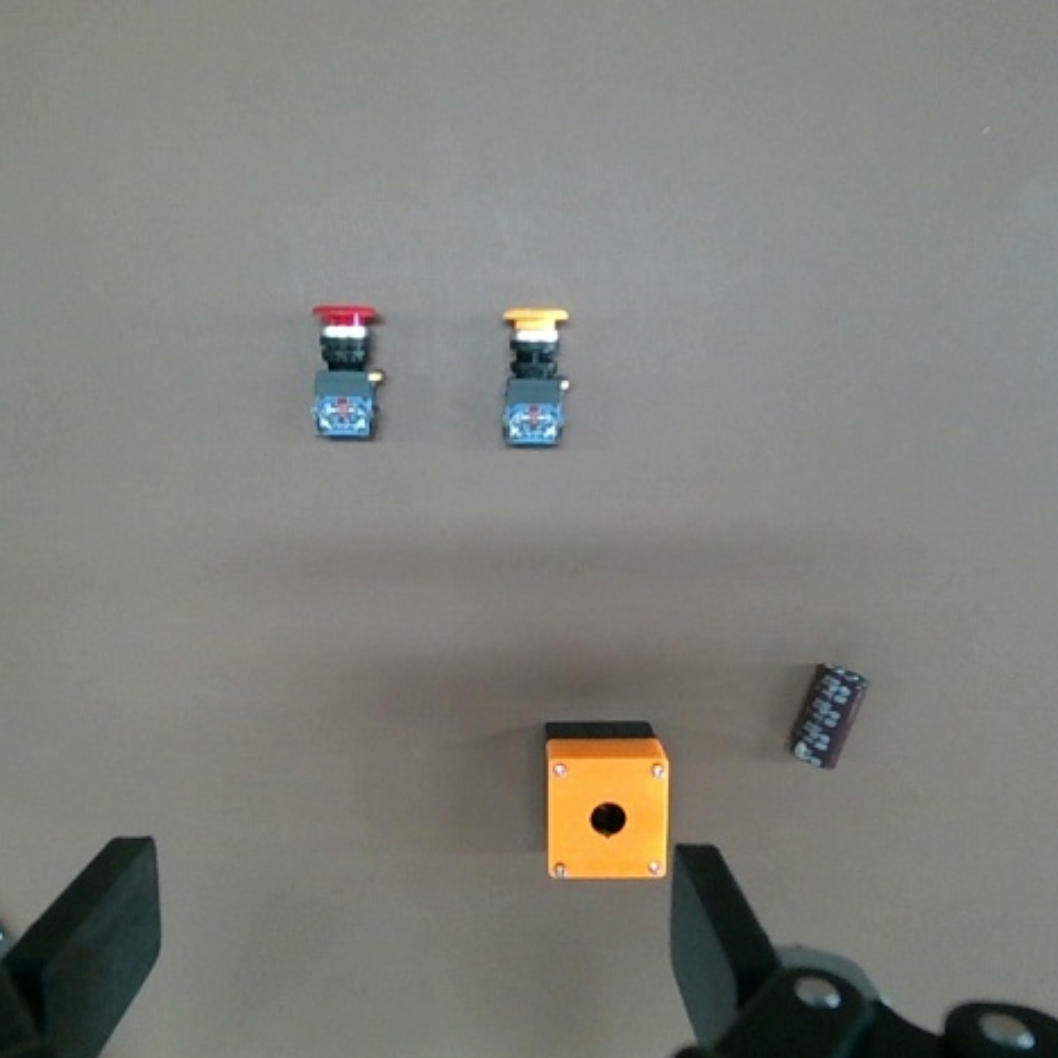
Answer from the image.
Question: What's the minimum gripper opening that fits around the orange box?
Answer: Approximately 7.1cm

